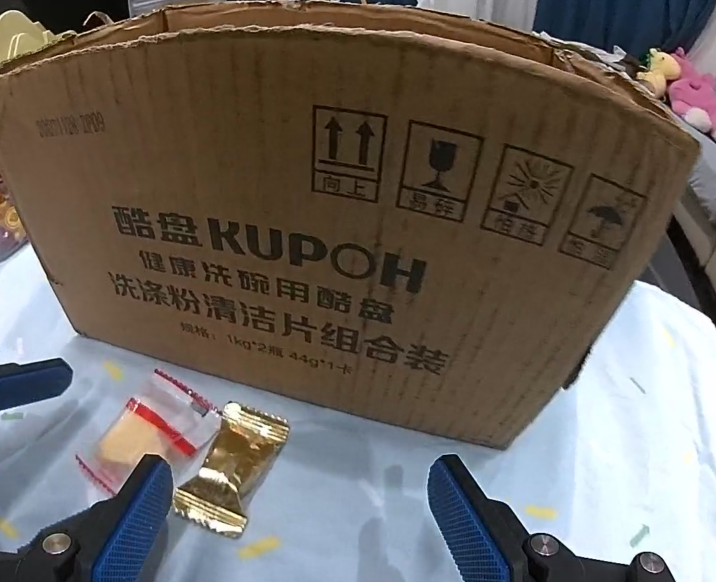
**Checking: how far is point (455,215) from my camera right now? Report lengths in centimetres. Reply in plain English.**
The depth of point (455,215) is 9.9 cm.

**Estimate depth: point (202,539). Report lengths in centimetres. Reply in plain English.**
From the viewpoint of this photo, point (202,539) is 12.6 cm away.

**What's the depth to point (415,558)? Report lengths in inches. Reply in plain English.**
From where the picture was taken, point (415,558) is about 5.2 in away.

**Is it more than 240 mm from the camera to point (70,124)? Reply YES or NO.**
NO

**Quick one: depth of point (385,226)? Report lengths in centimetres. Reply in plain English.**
Point (385,226) lies at roughly 10.6 cm from the camera.

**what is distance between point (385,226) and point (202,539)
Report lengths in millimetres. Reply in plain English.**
The Euclidean distance from point (385,226) to point (202,539) measures 127 mm.

